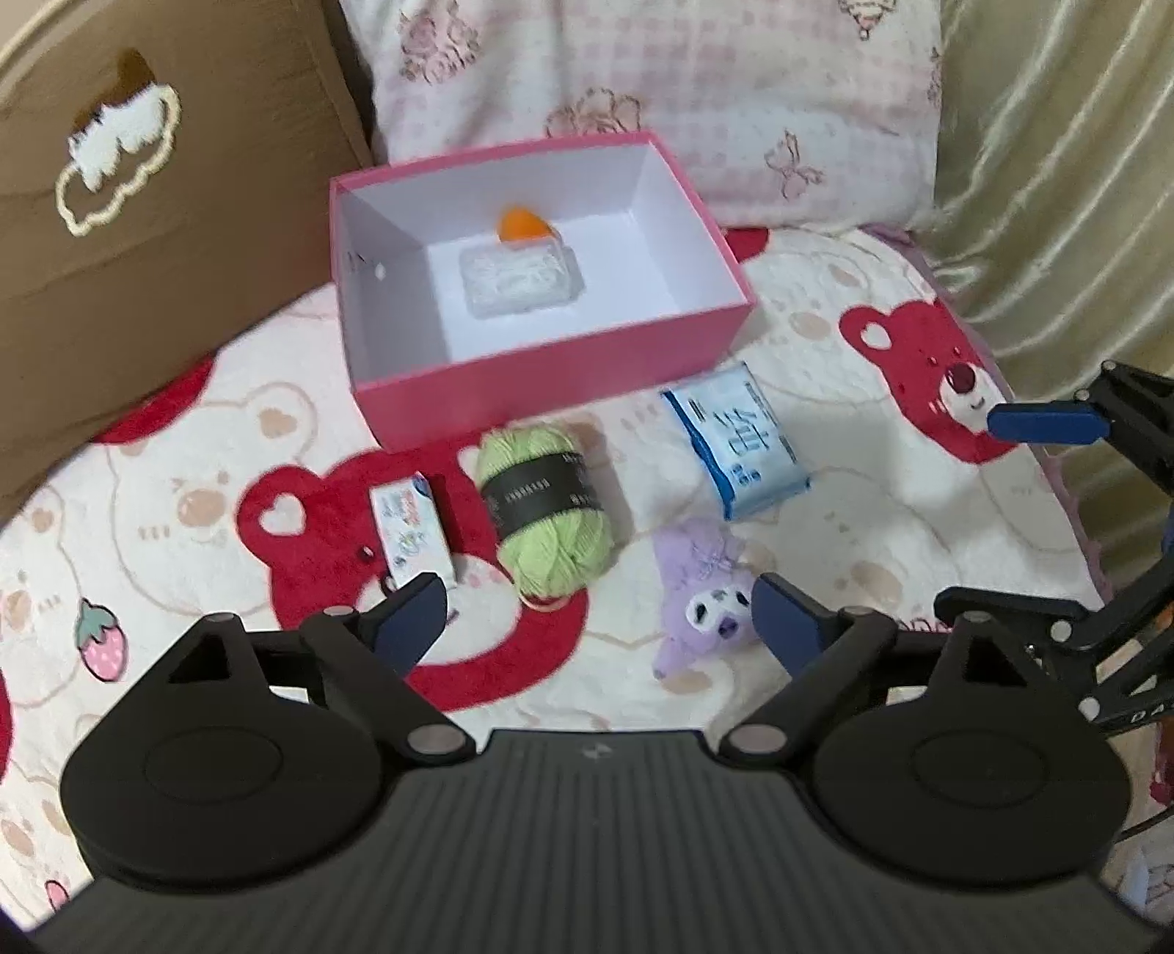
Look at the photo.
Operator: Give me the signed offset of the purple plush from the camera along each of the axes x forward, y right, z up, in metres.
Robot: (0.356, 0.075, -0.096)
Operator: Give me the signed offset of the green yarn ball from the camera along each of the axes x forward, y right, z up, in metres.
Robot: (0.337, -0.028, -0.033)
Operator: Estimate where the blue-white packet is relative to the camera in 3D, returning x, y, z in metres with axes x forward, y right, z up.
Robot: (0.420, 0.114, 0.004)
